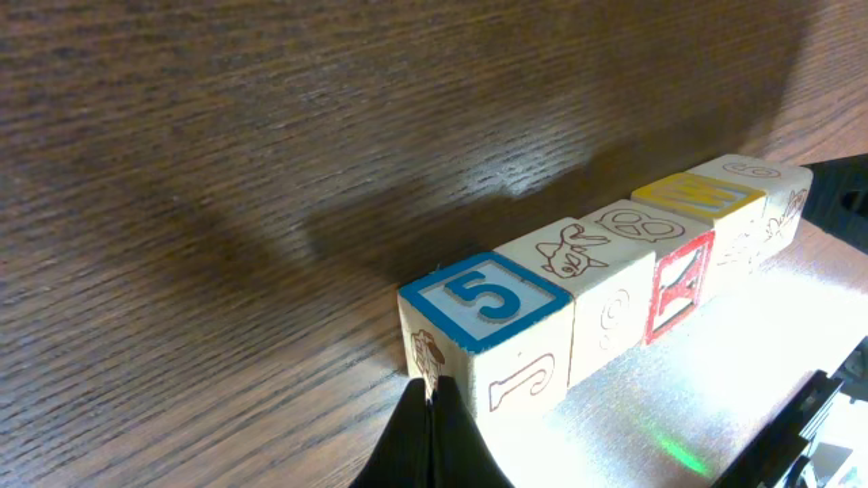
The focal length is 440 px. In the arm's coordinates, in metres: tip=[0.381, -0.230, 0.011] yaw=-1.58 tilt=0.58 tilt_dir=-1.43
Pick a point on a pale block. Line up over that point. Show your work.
Pale block: at (486, 313)
Spot straight below the gripper: (385, 350)
Gap right in the image ≈ 0.013 m
Gap up in the image ≈ 0.018 m
Image right, in the arm's axes = (cos(yaw), sin(yaw)) = (cos(-1.58), sin(-1.58)) = (-0.009, -1.000)
Image up, in the arm's axes = (-sin(yaw), cos(yaw)) = (1.000, -0.009)
Move = gap right * image right + gap up * image up = 0.013 * (-0.009, -1.000) + 0.018 * (1.000, -0.009) = (0.018, -0.013) m
Target = tip + move = (0.381, -0.230) + (0.018, -0.013) = (0.399, -0.243) m
Length of the move = sqrt(0.018^2 + (-0.013)^2) = 0.022 m
Lined up before the move (within 0.02 m)? 0.022 >= 0.02, so no
